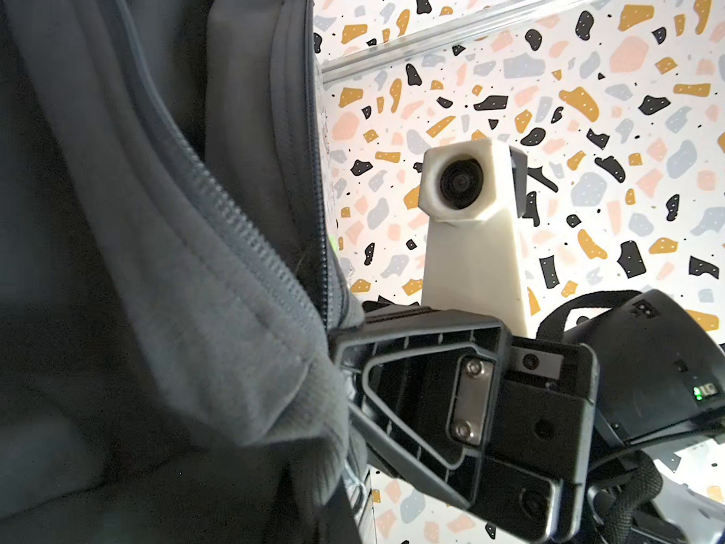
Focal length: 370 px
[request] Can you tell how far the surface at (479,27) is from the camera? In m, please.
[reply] The depth is 0.753 meters.
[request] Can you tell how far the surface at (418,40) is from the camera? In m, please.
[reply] The depth is 0.757 meters.
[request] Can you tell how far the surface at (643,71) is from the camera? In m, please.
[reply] The depth is 0.728 meters.
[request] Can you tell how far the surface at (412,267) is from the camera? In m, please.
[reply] The depth is 0.730 meters.
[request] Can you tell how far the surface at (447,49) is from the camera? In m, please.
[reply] The depth is 0.771 meters.
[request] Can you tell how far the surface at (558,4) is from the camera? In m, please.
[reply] The depth is 0.745 meters.
